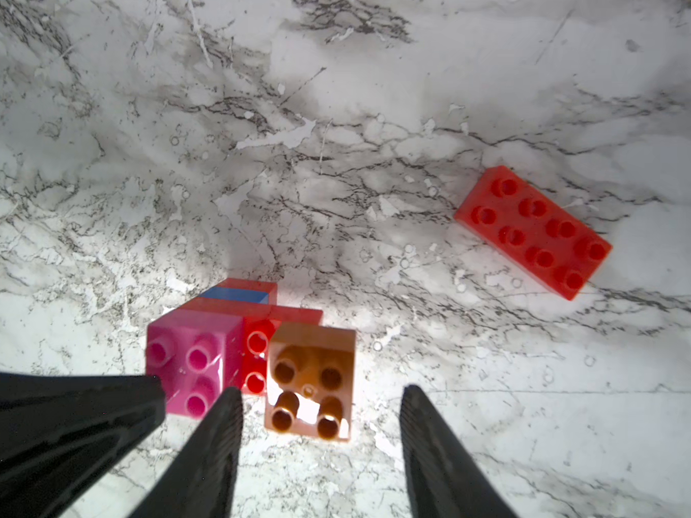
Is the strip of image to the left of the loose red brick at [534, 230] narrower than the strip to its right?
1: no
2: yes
1
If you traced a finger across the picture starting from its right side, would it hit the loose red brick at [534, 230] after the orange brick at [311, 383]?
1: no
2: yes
1
